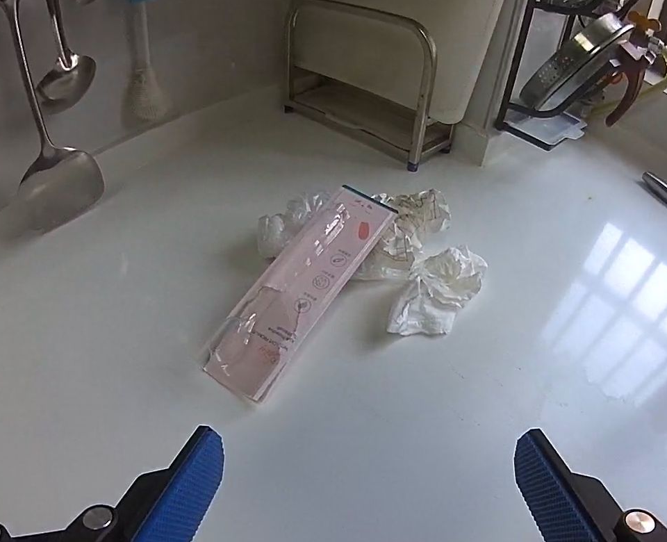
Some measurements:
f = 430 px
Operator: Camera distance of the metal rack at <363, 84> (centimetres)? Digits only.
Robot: 45.8
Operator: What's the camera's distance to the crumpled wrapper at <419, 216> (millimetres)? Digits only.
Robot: 340
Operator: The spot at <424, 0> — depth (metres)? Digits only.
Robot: 0.356
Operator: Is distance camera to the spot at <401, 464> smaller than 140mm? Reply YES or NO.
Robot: NO
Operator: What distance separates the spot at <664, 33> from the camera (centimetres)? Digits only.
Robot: 50.4
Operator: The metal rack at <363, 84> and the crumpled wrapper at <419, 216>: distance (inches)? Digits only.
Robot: 8.3
